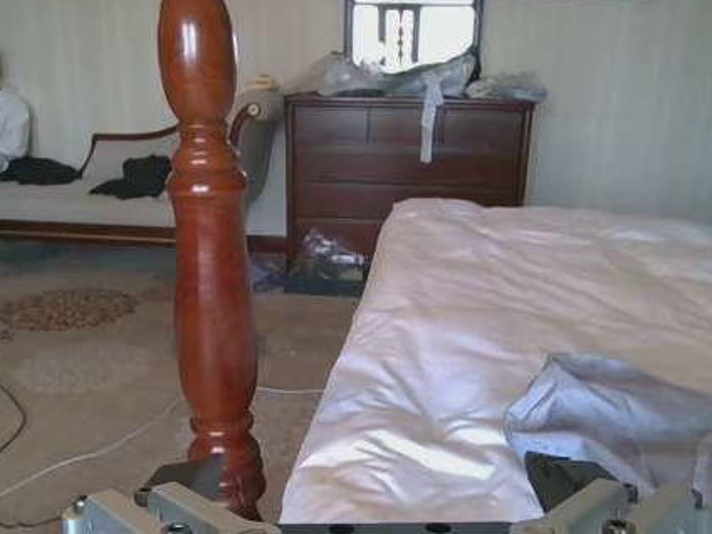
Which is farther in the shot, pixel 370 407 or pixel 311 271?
pixel 311 271

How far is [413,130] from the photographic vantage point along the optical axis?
3215 mm

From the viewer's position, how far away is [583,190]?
12.147 feet

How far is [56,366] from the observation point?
2.24 m

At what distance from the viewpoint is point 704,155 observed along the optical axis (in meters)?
3.60

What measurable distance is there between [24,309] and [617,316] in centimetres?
256.5

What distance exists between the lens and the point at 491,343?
80.9cm

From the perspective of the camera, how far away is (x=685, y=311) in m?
0.97

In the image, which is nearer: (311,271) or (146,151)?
(311,271)

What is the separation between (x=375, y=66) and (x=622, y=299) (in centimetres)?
255.5

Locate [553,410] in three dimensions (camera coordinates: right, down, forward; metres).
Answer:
(0.168, 0.123, 0.559)

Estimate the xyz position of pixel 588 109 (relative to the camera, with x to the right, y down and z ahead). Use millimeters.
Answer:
(1235, -830, 3599)

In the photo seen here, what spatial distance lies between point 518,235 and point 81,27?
125.86 inches

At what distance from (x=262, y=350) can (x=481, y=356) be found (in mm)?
1767

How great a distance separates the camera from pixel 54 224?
3244mm

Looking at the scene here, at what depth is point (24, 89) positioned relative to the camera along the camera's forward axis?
12.643 feet

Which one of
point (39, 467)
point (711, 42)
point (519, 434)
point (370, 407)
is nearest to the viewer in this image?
point (519, 434)
